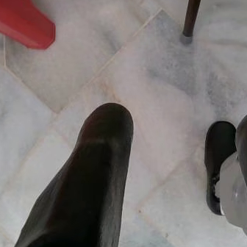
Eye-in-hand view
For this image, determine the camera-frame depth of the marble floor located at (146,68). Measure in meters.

About 0.641 meters from the camera.

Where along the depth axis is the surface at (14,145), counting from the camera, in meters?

About 0.704 meters from the camera.

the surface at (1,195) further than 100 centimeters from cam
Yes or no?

no

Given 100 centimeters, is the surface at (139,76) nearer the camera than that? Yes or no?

yes

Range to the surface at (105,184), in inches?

2.6 inches or so.

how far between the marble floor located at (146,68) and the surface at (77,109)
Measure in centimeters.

17.8 centimeters or so.

